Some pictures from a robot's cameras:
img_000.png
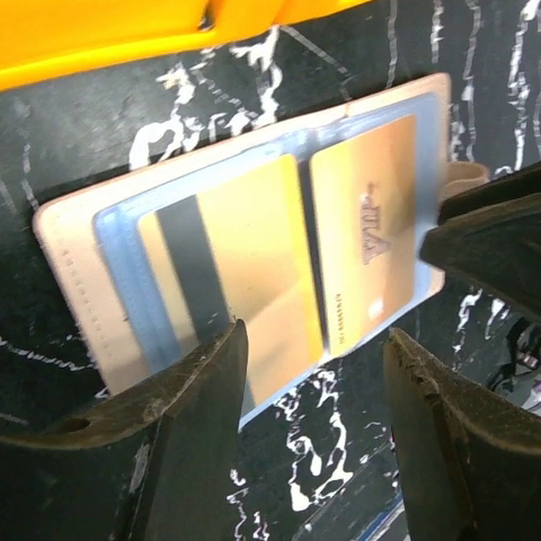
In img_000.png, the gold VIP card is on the right.
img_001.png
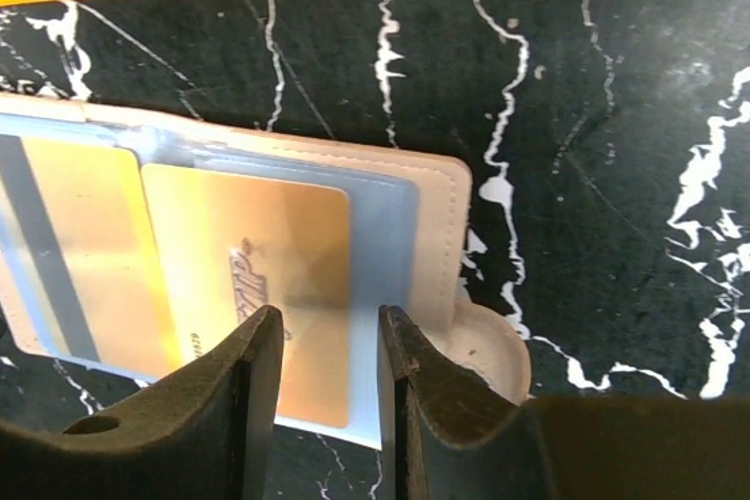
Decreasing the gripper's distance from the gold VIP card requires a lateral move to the left.
